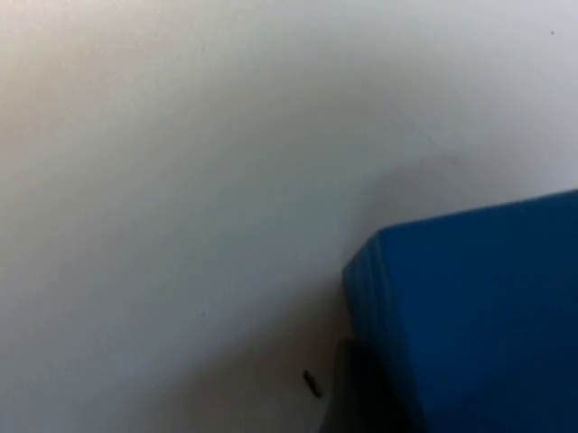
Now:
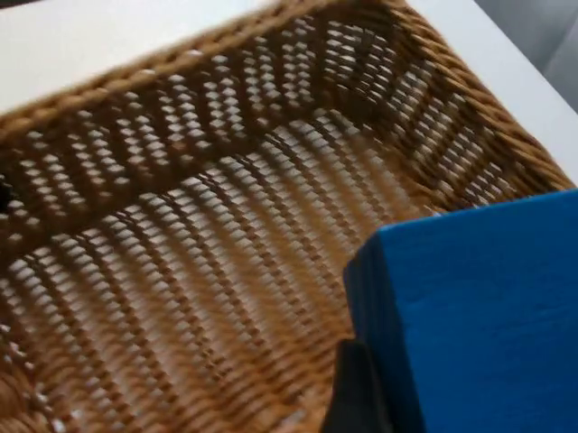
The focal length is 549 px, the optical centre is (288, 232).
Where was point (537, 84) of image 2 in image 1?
out of view
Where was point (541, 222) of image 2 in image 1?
moved
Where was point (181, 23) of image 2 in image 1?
out of view
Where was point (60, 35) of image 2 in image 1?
out of view
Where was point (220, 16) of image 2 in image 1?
out of view
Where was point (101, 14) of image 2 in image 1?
out of view
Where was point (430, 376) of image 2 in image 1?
moved
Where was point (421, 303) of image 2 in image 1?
moved
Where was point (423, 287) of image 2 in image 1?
moved
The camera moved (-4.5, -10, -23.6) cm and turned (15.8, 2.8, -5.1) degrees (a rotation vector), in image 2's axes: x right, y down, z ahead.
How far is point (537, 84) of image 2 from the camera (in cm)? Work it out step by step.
Match in image 1: out of view, so can't triangulate
Depth by eye ≈ 56.7 cm
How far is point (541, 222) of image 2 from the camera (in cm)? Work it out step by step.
Match in image 1: it moved, so can't triangulate
Depth by eye ≈ 9.6 cm
